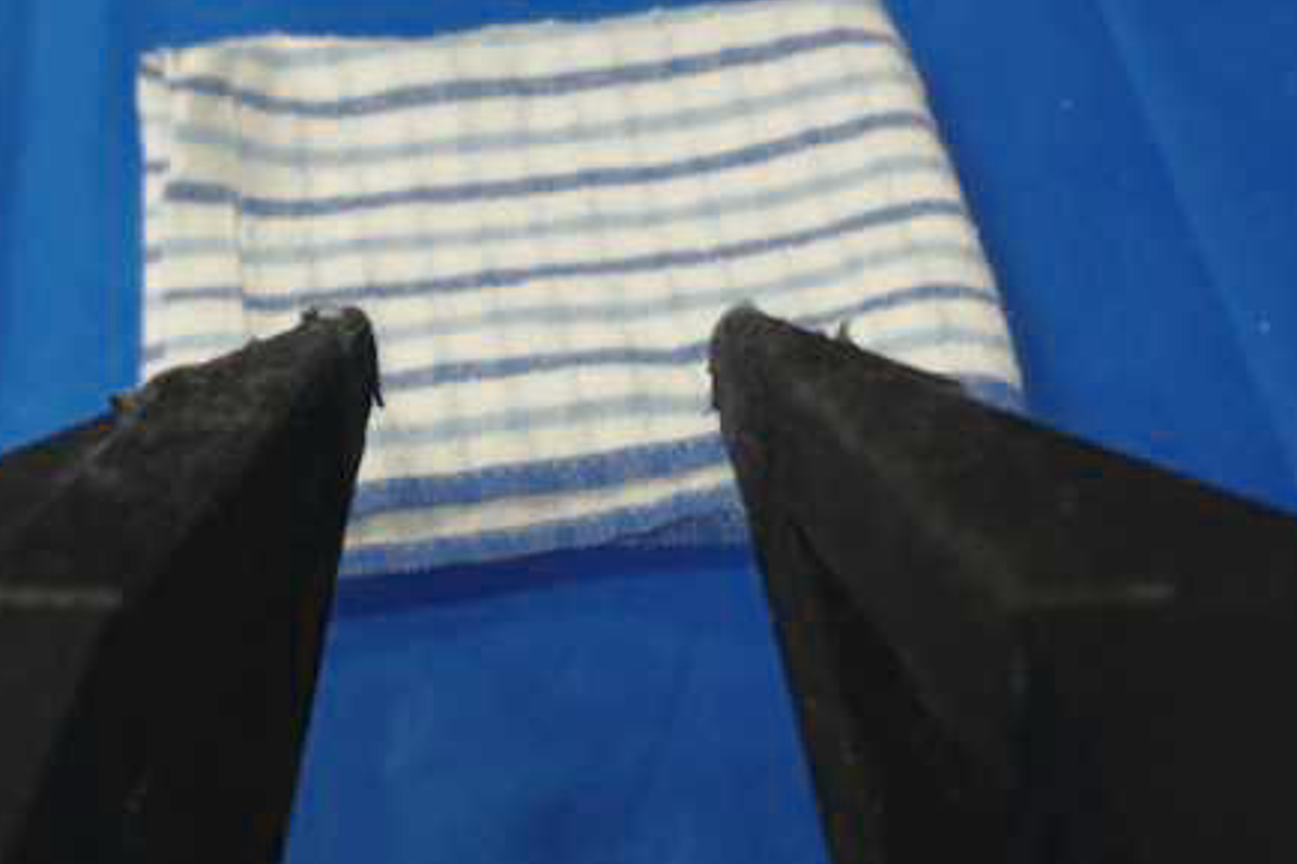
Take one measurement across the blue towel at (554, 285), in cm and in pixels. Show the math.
Real size ≈ 18.6 cm
Opposite edges: (140, 320), (980, 250)
Size in pixels = sqrt((980 - 140)^2 + (320 - 250)^2) = 843 px
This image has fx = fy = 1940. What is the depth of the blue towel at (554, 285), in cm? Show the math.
Depth = focal length * real size / size in pixels = 1940 * 18.6 / 843 = 42.8 cm
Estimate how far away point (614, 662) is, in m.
0.374
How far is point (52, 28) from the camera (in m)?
0.484
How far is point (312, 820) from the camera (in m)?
0.351
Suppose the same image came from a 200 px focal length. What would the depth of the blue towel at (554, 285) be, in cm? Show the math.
Depth = focal length * real size / size in pixels = 200 * 18.6 / 843 = 4.4 cm
